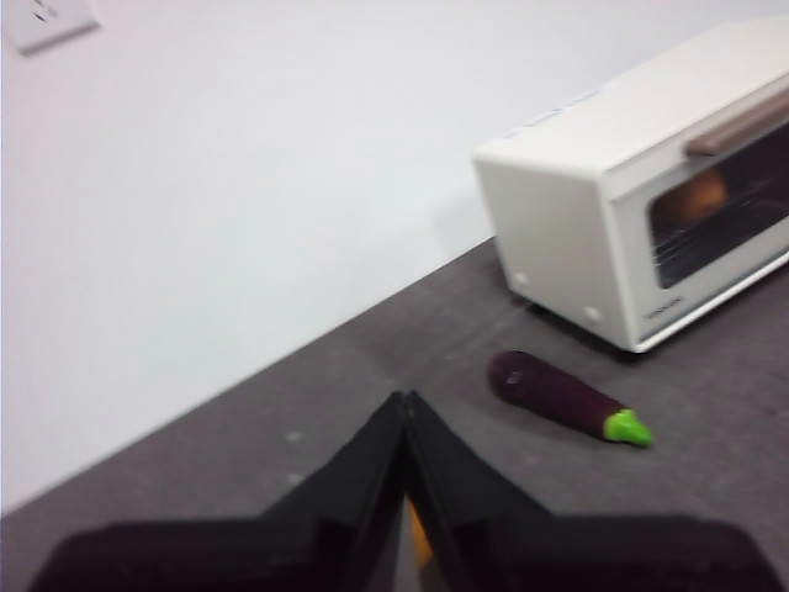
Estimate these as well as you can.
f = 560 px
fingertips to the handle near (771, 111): 45 centimeters
